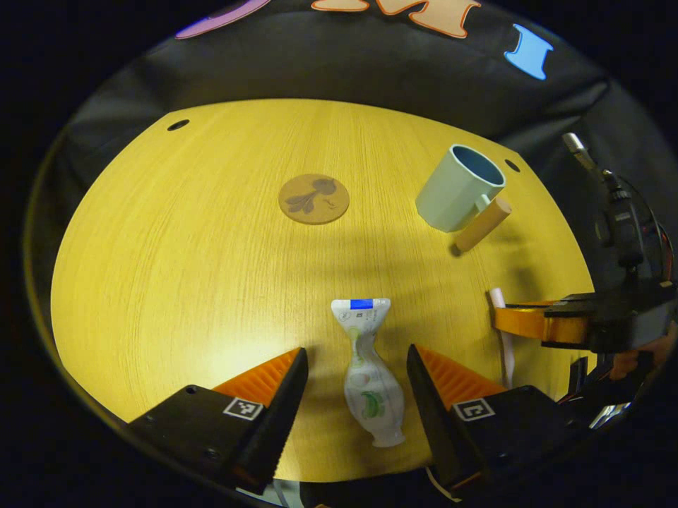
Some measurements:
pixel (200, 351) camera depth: 15.4 centimeters.
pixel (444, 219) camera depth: 24.2 centimeters.
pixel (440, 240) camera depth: 25.5 centimeters.
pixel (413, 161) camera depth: 34.0 centimeters.
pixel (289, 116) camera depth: 36.6 centimeters.
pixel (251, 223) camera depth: 23.0 centimeters.
